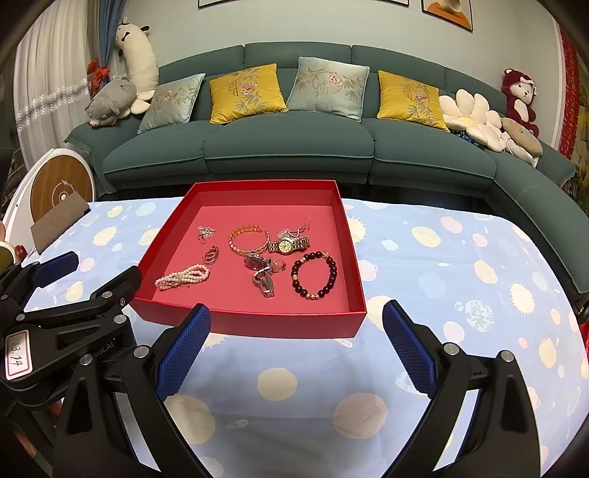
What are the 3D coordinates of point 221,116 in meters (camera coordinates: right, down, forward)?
(-0.391, -0.656, 1.040)

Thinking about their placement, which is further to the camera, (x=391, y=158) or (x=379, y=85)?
(x=379, y=85)

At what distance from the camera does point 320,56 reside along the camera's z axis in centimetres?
109.0

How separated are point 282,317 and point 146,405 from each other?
13.9 centimetres

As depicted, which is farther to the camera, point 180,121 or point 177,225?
point 180,121

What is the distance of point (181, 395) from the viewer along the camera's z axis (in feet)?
0.499

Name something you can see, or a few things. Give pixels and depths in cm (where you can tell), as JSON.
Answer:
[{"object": "dark bead bracelet", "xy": [315, 275]}, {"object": "shallow red box", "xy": [254, 324], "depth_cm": 18.6}, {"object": "ring", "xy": [212, 254]}, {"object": "pearl bracelet", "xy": [183, 277]}, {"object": "gold bangle", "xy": [247, 239]}, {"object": "gold watch", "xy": [289, 245], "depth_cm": 29.3}]

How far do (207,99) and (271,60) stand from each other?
0.487m

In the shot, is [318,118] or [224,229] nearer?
[224,229]

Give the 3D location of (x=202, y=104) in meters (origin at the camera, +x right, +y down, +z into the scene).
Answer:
(-0.576, -0.834, 1.150)

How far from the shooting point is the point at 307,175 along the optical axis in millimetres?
911

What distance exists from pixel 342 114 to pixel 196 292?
113.6cm

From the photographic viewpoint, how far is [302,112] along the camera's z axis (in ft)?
3.474

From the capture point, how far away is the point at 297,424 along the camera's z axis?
14.0 centimetres

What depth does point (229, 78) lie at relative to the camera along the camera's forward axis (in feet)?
3.434

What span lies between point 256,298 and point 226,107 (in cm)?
115.1

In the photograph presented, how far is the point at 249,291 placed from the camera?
0.250 m

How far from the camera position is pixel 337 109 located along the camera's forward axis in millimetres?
1040
